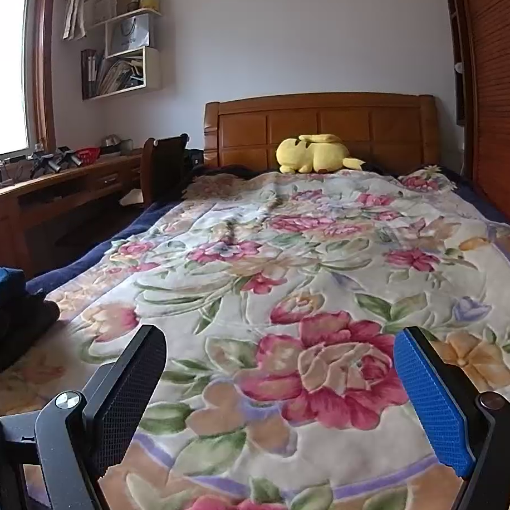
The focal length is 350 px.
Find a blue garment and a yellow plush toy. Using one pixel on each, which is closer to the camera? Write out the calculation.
Blue garment: pixel (11, 288), depth ≈ 41.8 cm
Yellow plush toy: pixel (317, 152), depth ≈ 173.3 cm
Comparison: 41.8 < 173.3
Answer: blue garment
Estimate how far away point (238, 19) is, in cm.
185.3
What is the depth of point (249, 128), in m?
1.91
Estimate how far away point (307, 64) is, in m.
1.86
